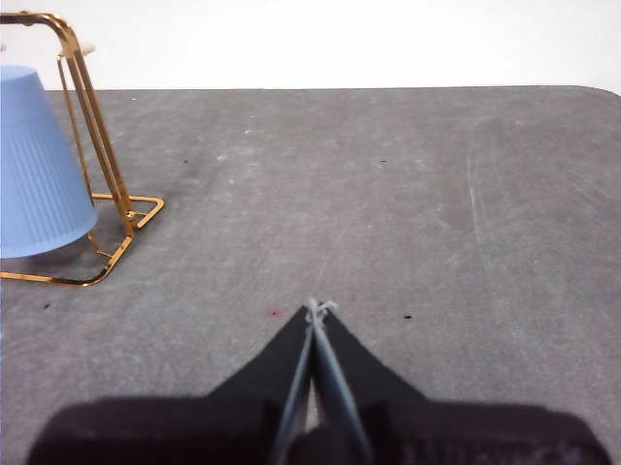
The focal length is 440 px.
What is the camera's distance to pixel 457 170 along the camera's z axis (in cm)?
46.3

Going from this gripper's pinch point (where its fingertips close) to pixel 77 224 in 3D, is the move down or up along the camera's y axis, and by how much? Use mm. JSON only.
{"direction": "up", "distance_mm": 31}

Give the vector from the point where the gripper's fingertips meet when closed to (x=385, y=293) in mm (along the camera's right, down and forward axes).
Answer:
(48, 18, 176)

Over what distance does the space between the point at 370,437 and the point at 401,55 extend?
0.711 metres

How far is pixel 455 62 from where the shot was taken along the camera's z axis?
27.37 inches

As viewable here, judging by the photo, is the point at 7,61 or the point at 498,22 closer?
the point at 498,22

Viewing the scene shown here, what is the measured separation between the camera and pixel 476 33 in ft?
2.196

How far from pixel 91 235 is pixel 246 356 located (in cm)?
18.8

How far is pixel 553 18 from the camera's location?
650 millimetres

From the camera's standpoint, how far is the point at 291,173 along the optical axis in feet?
1.524

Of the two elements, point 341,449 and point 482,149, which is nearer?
point 341,449

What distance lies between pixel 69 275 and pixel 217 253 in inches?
4.31

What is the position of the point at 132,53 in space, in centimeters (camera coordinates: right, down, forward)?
(-29.6, -28.4, 70.2)

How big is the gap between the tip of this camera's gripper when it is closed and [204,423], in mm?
82

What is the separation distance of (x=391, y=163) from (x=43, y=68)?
2.001ft

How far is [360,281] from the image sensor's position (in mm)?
320

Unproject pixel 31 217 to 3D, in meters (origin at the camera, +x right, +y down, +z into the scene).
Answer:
(-0.180, -0.009, 0.276)

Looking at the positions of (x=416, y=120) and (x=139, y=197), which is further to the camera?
(x=416, y=120)

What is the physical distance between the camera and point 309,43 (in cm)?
69.0

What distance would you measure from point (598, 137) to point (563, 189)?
16.0 centimetres

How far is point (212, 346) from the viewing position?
10.74 inches

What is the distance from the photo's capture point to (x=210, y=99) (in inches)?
26.68

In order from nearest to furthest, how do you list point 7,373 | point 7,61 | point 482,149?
point 7,373 → point 482,149 → point 7,61

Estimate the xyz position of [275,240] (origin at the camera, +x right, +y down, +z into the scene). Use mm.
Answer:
(-36, 8, 365)

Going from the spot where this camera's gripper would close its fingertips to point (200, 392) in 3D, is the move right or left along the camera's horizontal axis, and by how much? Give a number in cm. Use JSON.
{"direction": "left", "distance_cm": 6.6}

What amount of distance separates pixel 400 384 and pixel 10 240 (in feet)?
0.929

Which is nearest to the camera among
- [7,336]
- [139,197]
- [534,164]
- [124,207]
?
[7,336]
